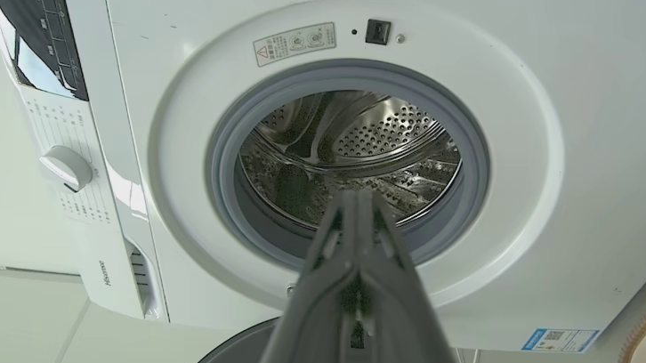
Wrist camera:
Can you tell how far the spot at (17, 178) is from the camera in m? 1.327 m
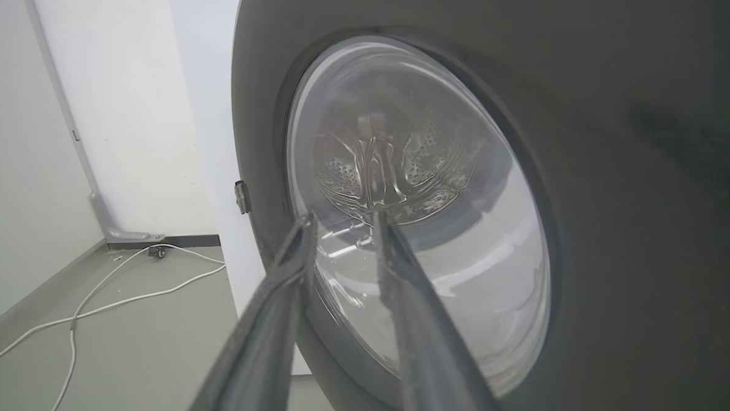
Can you tell how far the spot at (93, 269) is from the camera in m? 1.011 m
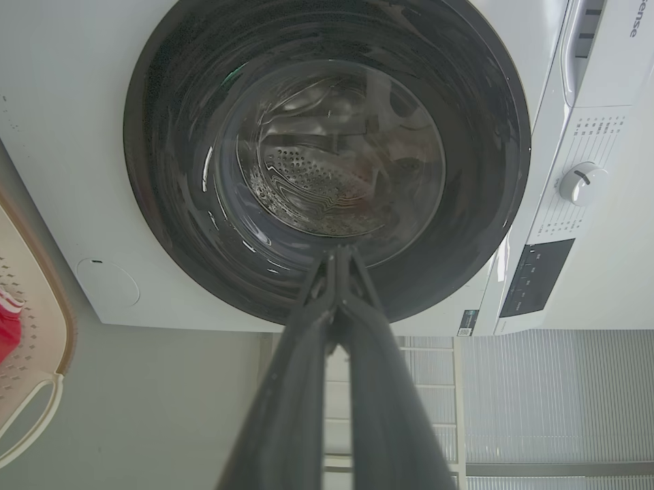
Can you tell how far the spot at (511, 422) is from the camera in m? 1.995 m
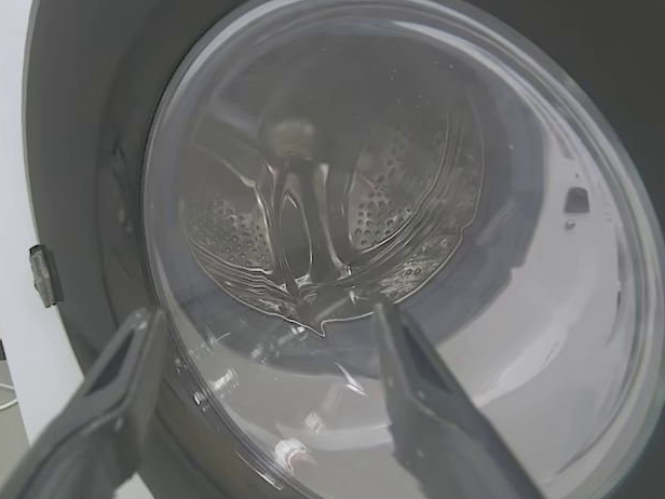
Can you tell how far the spot at (8, 126) is from the camera in m? 0.370 m
